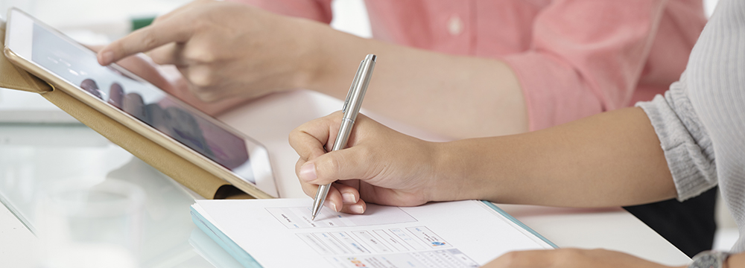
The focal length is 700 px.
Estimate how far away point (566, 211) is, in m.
0.578
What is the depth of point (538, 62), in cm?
73.1
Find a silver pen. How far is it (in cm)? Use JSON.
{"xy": [348, 118], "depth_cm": 49.5}
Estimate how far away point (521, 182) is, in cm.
55.6
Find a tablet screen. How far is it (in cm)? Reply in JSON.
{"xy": [141, 101], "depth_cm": 58.1}
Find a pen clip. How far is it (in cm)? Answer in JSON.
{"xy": [352, 86], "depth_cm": 50.2}
